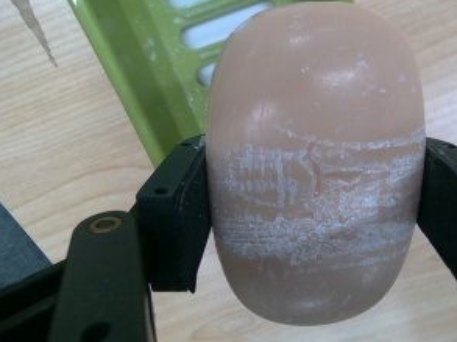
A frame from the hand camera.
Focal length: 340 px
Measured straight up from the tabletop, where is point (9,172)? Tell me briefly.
Point (9,172) is 0.0 centimeters above the tabletop.
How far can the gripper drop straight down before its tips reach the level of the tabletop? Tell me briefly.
The fingertips are 6.2 centimeters off the tabletop.
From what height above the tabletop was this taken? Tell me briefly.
The lens's height over the tabletop is 16.3 centimeters.
